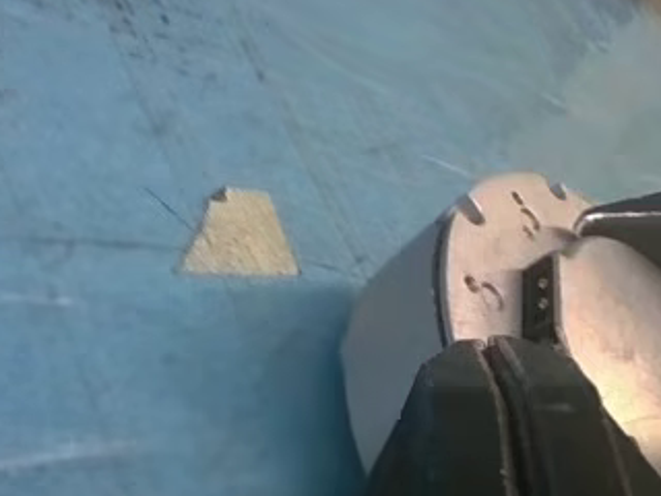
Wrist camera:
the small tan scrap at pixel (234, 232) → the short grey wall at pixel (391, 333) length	5.0 cm
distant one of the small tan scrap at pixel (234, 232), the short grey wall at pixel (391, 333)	the small tan scrap
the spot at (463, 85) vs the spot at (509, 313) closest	the spot at (509, 313)
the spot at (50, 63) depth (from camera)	17.3 cm
